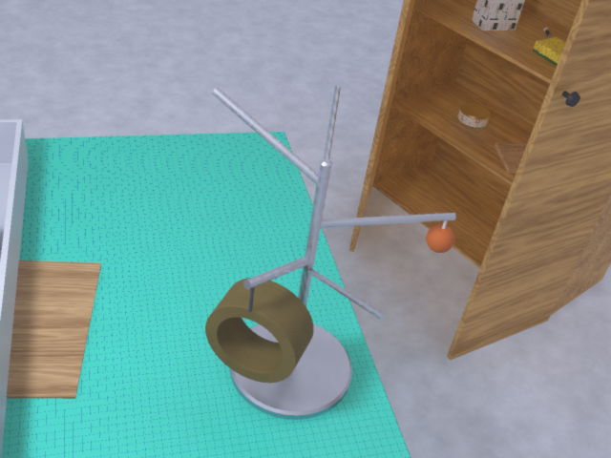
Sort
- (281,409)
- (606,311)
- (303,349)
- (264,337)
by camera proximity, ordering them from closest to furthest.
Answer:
(303,349) < (281,409) < (264,337) < (606,311)

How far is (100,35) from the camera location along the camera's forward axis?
9.282 feet

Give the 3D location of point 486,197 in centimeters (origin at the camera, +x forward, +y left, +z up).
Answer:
(230.6, -57.0, 9.8)

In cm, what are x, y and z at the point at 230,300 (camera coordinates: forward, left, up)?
(73.8, 7.6, -7.2)

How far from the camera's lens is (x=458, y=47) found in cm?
215.2

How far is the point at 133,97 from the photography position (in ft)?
8.253

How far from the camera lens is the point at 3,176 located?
1.078 meters

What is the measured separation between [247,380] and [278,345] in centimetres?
6.9

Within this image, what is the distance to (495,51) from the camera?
69.49 inches

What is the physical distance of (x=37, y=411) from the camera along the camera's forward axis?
787 mm

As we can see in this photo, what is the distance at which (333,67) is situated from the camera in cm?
286.8

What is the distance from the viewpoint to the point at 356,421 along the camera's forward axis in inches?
32.60

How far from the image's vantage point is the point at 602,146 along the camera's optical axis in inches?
59.28

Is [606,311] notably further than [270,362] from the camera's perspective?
Yes

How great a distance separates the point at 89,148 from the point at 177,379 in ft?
1.579

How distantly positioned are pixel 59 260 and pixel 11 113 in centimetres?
158.0

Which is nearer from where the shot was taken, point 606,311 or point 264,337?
point 264,337

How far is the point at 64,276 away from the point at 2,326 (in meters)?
0.156

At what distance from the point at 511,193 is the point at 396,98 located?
72.2 centimetres

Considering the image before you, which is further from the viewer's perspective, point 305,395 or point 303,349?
point 305,395

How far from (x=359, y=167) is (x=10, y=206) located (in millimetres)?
1552

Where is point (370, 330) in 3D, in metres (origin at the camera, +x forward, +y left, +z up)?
(1.823, -0.163, -0.253)

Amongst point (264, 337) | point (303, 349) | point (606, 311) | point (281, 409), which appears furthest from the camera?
point (606, 311)
